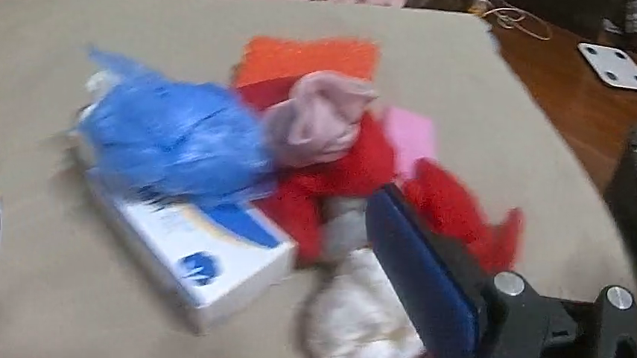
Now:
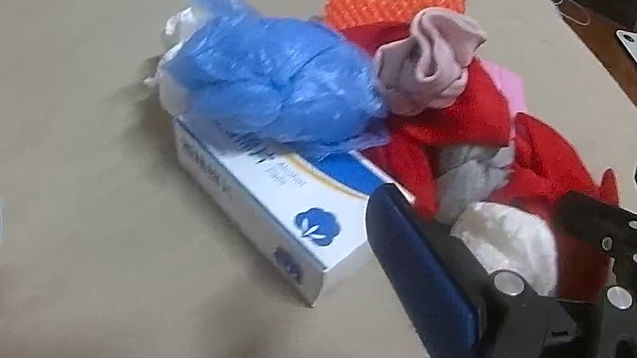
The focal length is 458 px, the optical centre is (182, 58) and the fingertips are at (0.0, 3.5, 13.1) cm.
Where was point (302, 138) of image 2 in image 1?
[190, 191]
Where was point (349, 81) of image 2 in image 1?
[235, 141]
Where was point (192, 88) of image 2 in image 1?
[98, 146]
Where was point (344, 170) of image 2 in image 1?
[233, 218]
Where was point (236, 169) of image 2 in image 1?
[136, 216]
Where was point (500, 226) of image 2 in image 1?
[373, 273]
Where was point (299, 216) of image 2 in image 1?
[185, 259]
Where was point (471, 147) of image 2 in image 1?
[353, 199]
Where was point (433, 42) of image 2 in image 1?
[313, 106]
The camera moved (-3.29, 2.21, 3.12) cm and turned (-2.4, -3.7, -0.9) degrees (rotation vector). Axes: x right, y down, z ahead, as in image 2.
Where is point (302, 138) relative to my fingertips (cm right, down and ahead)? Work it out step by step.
Match in image 1: (190, 191)
Lens distortion: small
Corrected for the turn = (190, 191) rotated by (2.4, 3.7, 0.9) degrees = (217, 171)
Disparity in x = 217 − 302 = -85 px
Pixels from centre = 217 − 182 = 35 px
Depth = (focal length × move right − pixels from centre × move ahead) / disparity = (458 × (-3.29) − 35 × 3.12) / (-85) = (-1506.82 − 109.2) / (-85) = -1616.02 / (-85) = 19.0 cm
Right of the camera ≈ 5.2 cm
Down from the camera ≈ 3.5 cm
From the fingertips = (right, down, depth) − fingertips = (5.2, 3.5, 19.0) − (0.0, 3.5, 13.1) = (5.2, 0.0, 5.9) cm
Between the fingers? no
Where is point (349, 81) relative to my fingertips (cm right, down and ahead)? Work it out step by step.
Match in image 1: (235, 141)
Lens distortion: too large to triangulate
Estimated depth ≈ 18.9 cm
Right of the camera ≈ 7.3 cm
Down from the camera ≈ 1.0 cm
From the fingertips = (right, down, depth) − fingertips = (7.3, 1.0, 18.9) − (0.0, 3.5, 13.1) = (7.3, -2.5, 5.8) cm
Between the fingers? no
